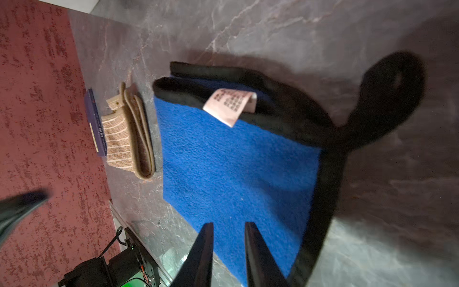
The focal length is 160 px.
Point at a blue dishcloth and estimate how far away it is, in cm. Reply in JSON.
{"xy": [241, 174], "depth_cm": 12.3}
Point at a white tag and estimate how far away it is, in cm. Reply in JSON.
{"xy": [225, 105], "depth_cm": 9.8}
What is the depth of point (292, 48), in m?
0.10
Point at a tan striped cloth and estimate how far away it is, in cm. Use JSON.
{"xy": [128, 108], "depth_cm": 25.4}
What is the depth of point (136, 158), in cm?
25.5
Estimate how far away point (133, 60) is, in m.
0.25
